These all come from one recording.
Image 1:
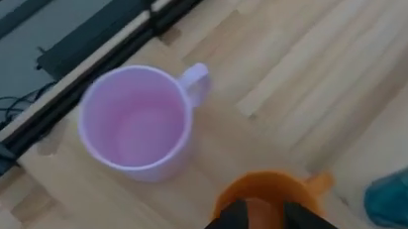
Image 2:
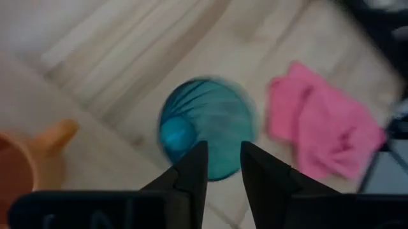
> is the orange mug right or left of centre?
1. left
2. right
1
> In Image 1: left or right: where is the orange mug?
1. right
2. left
1
